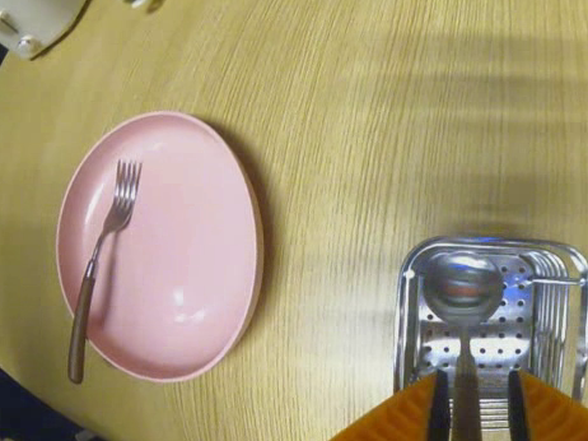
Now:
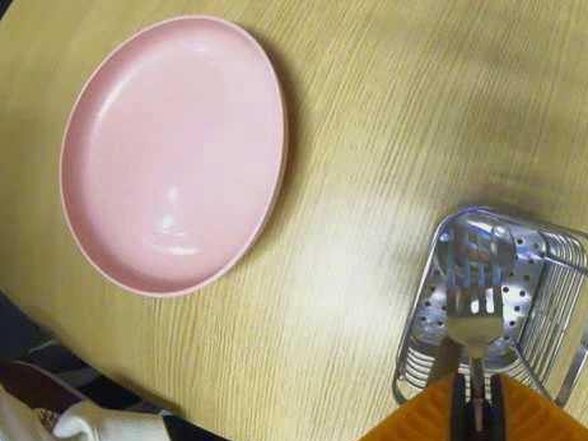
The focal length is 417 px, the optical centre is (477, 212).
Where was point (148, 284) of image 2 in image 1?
[164, 372]
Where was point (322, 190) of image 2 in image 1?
[304, 260]
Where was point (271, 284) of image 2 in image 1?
[280, 355]
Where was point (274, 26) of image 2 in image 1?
[227, 111]
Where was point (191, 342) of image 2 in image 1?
[218, 422]
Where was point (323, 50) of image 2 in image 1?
[278, 126]
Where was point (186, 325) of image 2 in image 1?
[208, 406]
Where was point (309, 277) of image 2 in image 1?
[314, 342]
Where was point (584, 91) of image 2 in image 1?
[533, 109]
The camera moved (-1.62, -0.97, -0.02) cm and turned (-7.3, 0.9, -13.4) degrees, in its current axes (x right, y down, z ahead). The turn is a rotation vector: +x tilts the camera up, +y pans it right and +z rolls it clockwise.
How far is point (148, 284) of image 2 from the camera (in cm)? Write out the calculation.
Match in image 1: (164, 372)
Lens distortion: too large to triangulate
Depth by eye ≈ 20.4 cm
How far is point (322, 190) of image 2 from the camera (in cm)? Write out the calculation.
Match in image 1: (304, 260)
Lens distortion: too large to triangulate
Depth by eye ≈ 24.2 cm
